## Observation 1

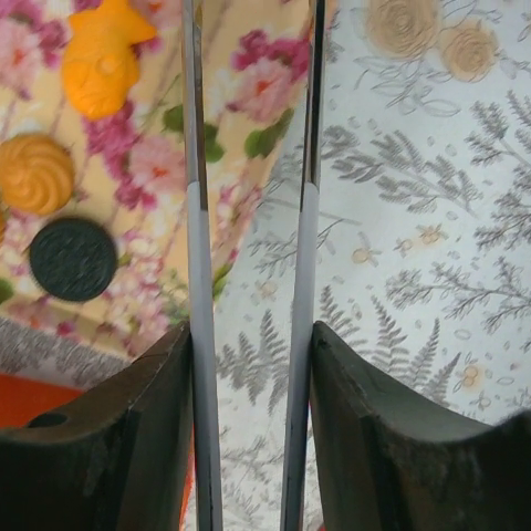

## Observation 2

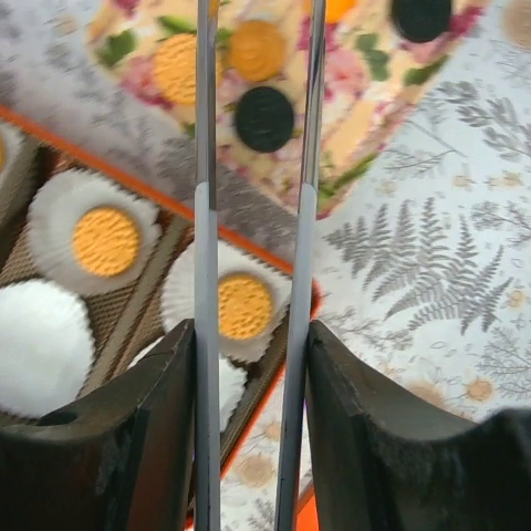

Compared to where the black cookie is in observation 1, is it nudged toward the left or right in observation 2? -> Right
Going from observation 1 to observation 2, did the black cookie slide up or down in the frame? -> Up
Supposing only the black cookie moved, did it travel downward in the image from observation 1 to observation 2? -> No
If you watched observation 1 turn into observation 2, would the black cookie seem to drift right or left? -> Right
